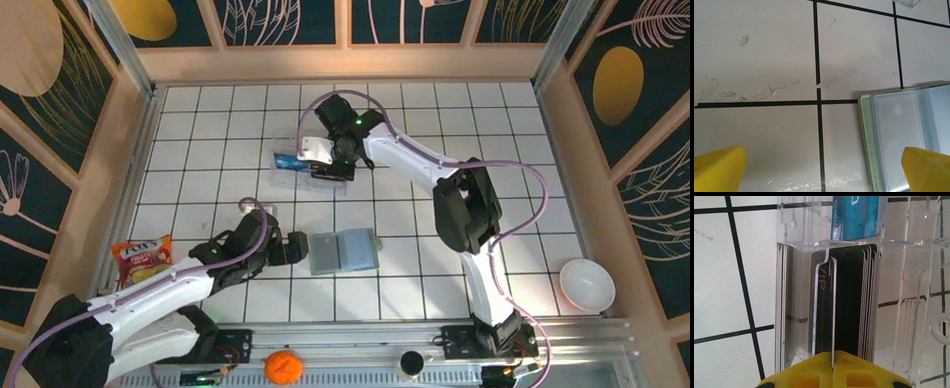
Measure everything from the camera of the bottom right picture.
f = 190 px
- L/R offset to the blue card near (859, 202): Right by 1.7 cm.
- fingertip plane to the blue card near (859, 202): 5.8 cm.
